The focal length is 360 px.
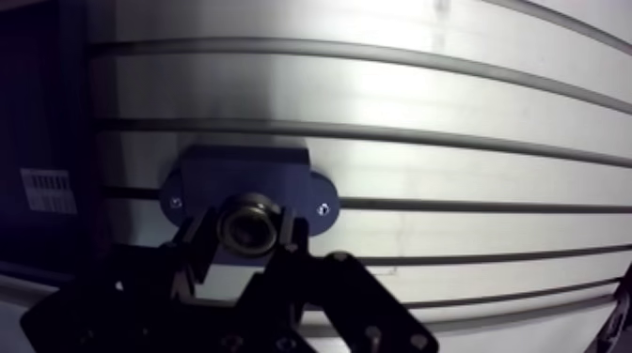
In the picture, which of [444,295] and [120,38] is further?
[444,295]

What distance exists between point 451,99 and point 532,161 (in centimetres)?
8.9

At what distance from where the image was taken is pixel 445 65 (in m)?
0.208

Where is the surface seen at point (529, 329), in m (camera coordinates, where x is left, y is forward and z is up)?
(-0.234, 0.313, -0.155)

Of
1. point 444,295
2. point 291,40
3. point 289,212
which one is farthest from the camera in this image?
point 444,295

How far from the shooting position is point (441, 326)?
30.5cm

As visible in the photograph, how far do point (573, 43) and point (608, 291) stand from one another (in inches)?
12.67

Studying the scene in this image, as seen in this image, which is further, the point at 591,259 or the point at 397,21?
the point at 591,259

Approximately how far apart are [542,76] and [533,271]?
0.606ft

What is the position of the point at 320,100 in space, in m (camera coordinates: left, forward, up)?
(-0.005, 0.210, 0.051)

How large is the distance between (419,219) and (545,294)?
0.641 feet

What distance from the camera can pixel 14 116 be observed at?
0.189m

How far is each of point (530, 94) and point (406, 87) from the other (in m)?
0.095

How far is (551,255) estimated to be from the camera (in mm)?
284

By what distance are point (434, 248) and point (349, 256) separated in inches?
6.28

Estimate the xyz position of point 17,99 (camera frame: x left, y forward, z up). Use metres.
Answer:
(0.206, 0.184, 0.061)

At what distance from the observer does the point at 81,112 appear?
7.41 inches

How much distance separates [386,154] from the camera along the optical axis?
22.7 centimetres

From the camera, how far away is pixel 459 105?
215 millimetres

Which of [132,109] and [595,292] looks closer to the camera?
[132,109]

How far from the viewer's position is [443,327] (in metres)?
0.305

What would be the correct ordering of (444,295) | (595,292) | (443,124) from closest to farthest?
(443,124) < (444,295) < (595,292)

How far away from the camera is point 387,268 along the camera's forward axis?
27.0 cm
